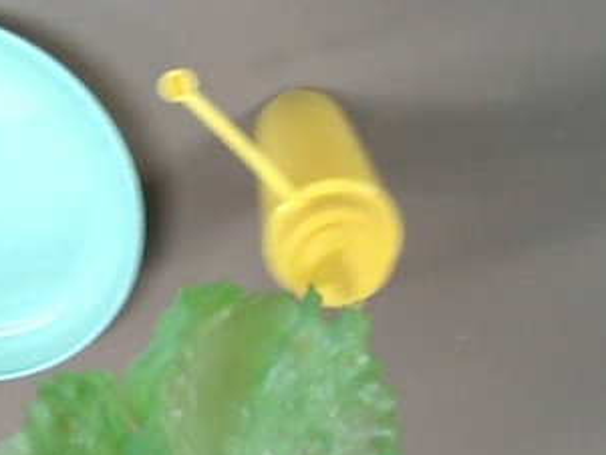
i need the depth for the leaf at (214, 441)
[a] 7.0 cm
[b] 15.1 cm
[b] 15.1 cm

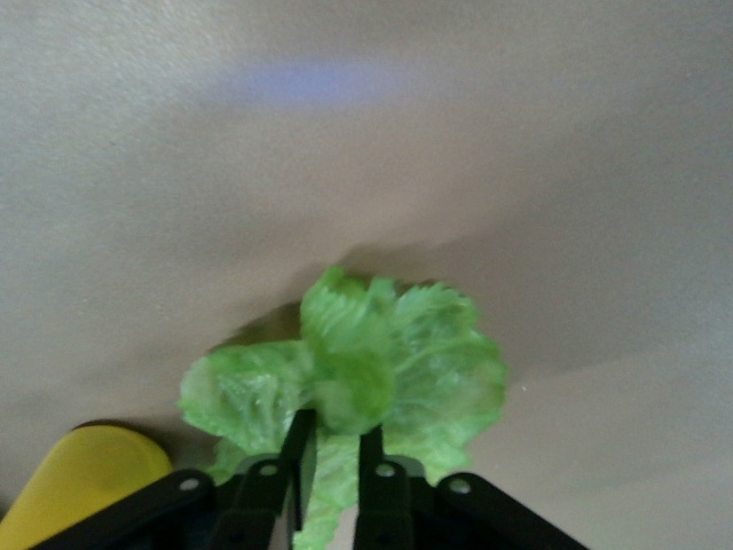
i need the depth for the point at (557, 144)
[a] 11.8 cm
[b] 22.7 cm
[a] 11.8 cm

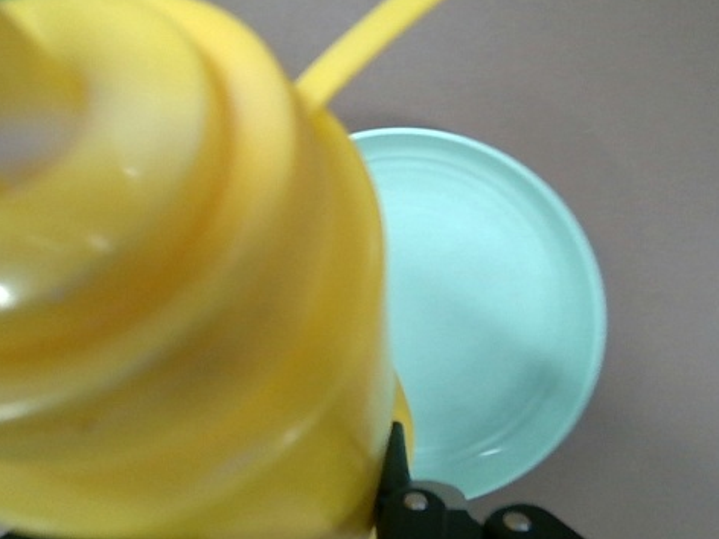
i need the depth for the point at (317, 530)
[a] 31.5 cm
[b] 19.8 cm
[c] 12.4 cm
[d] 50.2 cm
[c] 12.4 cm

